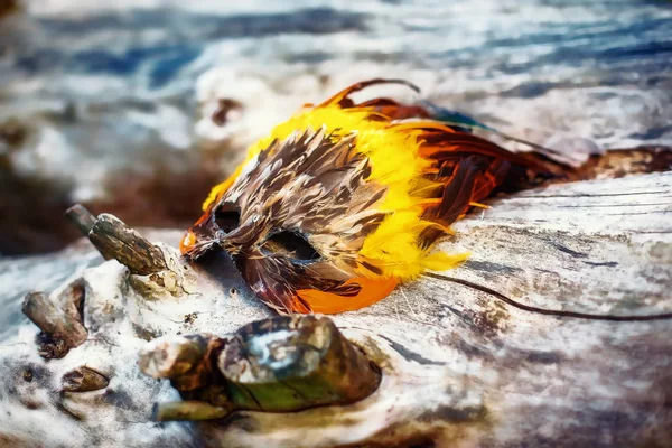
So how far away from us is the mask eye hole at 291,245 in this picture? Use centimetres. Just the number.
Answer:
63.9
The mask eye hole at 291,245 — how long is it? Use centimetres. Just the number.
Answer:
4.2
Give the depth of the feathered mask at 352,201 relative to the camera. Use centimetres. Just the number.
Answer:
62.0
